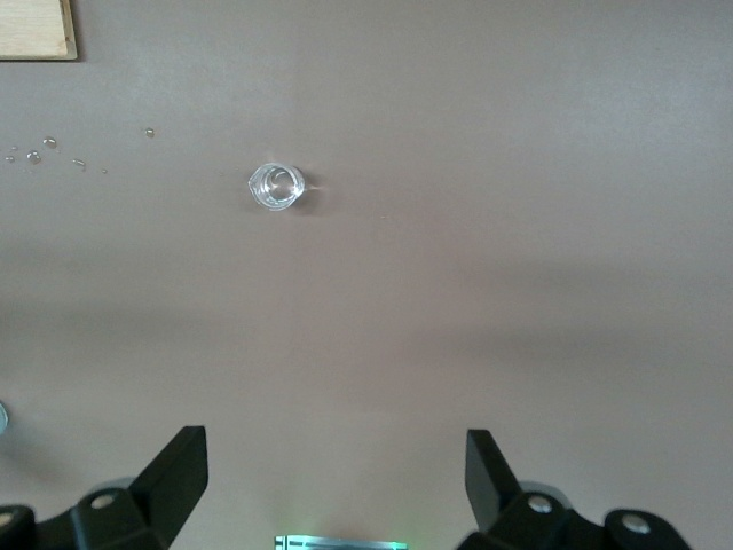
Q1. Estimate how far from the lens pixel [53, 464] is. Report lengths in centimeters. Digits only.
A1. 62.5

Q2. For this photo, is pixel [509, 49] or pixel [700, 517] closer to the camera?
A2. pixel [509, 49]

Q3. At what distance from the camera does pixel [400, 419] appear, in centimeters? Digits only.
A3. 59.8

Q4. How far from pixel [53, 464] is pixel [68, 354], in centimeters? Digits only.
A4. 17.9

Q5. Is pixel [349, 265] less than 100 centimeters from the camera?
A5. Yep

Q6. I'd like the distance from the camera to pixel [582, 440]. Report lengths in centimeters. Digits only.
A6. 60.2

